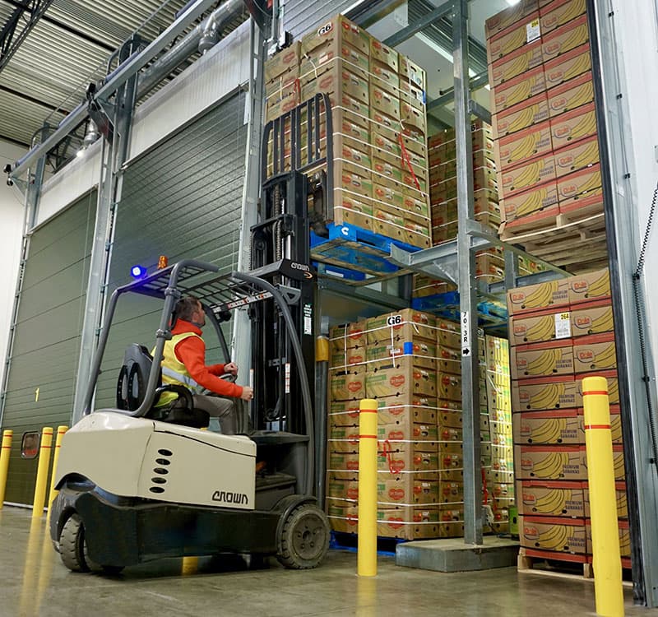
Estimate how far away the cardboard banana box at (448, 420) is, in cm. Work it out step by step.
Opposite edges: (437, 419), (461, 419)
Physical size ≈ 25.7 cm
Size in pixels = 461 - 437 = 24 px
Focal length ≈ 660 px
Distance from the camera = focal length * physical size / size in pixels = 660 * 25.7 / 24 = 706.8 cm
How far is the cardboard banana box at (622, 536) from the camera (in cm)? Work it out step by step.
Opposite edges: (586, 539), (630, 539)
Physical size ≈ 31.5 cm
Size in pixels = 630 - 586 = 44 px
Distance from the camera = focal length * physical size / size in pixels = 660 * 31.5 / 44 = 472.5 cm
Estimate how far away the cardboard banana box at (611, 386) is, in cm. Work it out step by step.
Opposite edges: (576, 388), (619, 387)
Physical size ≈ 32.7 cm
Size in pixels = sqrt((619 - 576)^2 + (388 - 387)^2) = 43 px
Distance from the camera = focal length * physical size / size in pixels = 660 * 32.7 / 43 = 501.9 cm
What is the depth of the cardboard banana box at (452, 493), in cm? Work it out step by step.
Opposite edges: (439, 492), (462, 492)
Physical size ≈ 24.6 cm
Size in pixels = 462 - 439 = 23 px
Distance from the camera = focal length * physical size / size in pixels = 660 * 24.6 / 23 = 705.9 cm
